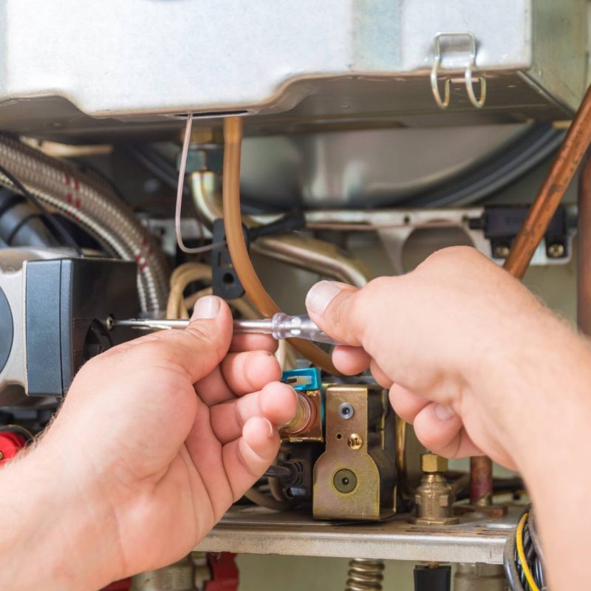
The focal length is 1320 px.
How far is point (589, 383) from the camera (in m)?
0.586
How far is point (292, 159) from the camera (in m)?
0.976
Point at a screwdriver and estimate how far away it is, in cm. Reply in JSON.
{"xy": [252, 327], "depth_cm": 77.0}
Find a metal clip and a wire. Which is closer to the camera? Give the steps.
Metal clip: pixel (466, 72), depth ≈ 66.9 cm
Wire: pixel (180, 196), depth ≈ 76.6 cm
Compare the depths: 66.9 < 76.6
Answer: metal clip
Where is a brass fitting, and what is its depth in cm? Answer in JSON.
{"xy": [434, 494], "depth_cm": 78.1}
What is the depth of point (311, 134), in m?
0.966
